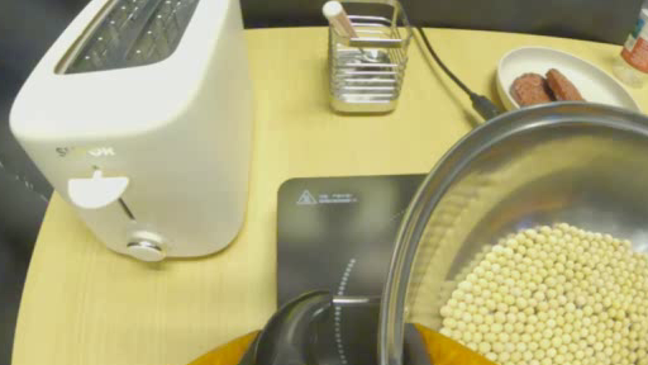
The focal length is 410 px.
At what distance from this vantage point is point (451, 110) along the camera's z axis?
1.473ft

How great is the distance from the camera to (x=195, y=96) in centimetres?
20.9

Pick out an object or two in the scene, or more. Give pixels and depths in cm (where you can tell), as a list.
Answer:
- black induction cooktop (329,221): 29.0 cm
- black cable (484,105)
- wire basket (367,56)
- white toaster (139,113): 19.0 cm
- steel pot (595,290): 20.4 cm

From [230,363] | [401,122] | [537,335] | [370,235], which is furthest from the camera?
[401,122]

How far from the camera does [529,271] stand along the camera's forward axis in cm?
21.6

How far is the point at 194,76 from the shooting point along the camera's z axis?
211mm

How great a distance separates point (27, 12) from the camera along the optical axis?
1.339 ft

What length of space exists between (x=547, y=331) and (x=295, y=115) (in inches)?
13.40

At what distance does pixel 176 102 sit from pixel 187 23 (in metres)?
0.100

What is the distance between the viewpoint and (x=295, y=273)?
26.5 cm

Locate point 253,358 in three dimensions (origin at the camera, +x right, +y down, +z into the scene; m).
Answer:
(-0.024, 0.069, 0.127)

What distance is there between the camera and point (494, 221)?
224 mm

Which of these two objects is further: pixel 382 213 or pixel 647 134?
pixel 382 213

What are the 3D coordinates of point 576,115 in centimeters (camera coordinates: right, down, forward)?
(14.9, -4.2, 20.2)

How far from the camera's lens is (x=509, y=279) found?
21.3 centimetres

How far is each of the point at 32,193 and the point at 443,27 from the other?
27.70 inches

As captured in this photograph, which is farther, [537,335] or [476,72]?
[476,72]

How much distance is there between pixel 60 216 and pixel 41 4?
0.346 metres
